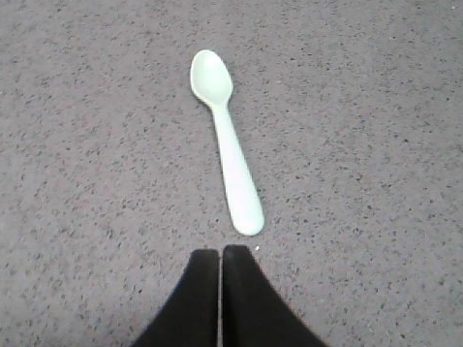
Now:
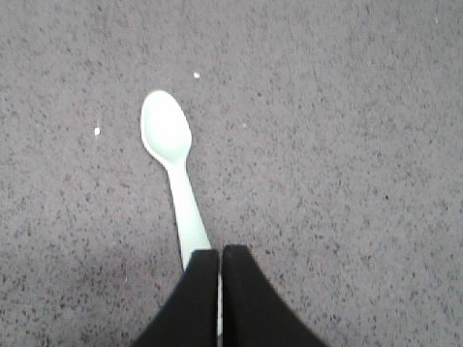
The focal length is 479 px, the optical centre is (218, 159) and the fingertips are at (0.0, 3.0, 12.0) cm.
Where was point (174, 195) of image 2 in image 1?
[217, 130]
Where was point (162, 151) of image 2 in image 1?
[207, 95]
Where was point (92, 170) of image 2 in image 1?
[149, 109]
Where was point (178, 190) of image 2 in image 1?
[221, 126]
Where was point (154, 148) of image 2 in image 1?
[201, 93]
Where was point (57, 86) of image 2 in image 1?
[123, 48]
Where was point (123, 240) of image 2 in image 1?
[174, 162]
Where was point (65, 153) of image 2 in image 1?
[128, 97]
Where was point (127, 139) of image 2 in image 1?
[178, 88]
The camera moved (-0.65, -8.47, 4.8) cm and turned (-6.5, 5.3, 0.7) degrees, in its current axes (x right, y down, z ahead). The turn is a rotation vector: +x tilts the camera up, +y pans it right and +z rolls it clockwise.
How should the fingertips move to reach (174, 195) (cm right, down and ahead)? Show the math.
In image 1: (217, 130)
Lens distortion: small
With the camera's turn undone = (217, 130) rotated by (6.5, -5.3, -0.7) degrees = (171, 75)
Parallax in y = 75 − 195 = -120 px
Pixels from centre = 75 − 159 = -84 px
Depth = (focal length × move down − pixels from centre × move ahead) / parallax = (479 × (-8.47) − (-84) × 4.8) / (-120) = (-4057.13 − (-403.2)) / (-120) = -3653.93 / (-120) = 30.4 cm
Right of the camera = (x − centre x) × depth / focal length = (174 − 218) × 30.4 / 479 = -2.8 cm
Down from the camera = (y − centre y) × depth / focal length = (195 − 159) × 30.4 / 479 = 2.3 cm
Offset = (right, down, depth) − fingertips = (-2.8, 2.3, 30.4) − (0.0, 3.0, 12.0) = (-2.8, -0.7, 18.4) cm
Between the fingers? no
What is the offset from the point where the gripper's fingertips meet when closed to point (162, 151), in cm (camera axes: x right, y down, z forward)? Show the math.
In image 1: (207, 95)
Lens distortion: small
With the camera's turn undone = (207, 95) rotated by (6.5, -5.3, -0.7) degrees = (161, 38)
Parallax in y = 38 − 151 = -113 px
Pixels from centre = 38 − 159 = -121 px
Depth = (focal length × move down − pixels from centre × move ahead) / parallax = (479 × (-8.47) − (-121) × 4.8) / (-113) = (-4057.13 − (-580.8)) / (-113) = -3476.33 / (-113) = 30.8 cm
Right of the camera = (x − centre x) × depth / focal length = (162 − 218) × 30.8 / 479 = -3.6 cm
Down from the camera = (y − centre y) × depth / focal length = (151 − 159) × 30.8 / 479 = -0.5 cm
Offset = (right, down, depth) − fingertips = (-3.6, -0.5, 30.8) − (0.0, 3.0, 12.0) = (-3.6, -3.5, 18.8) cm
Between the fingers? no
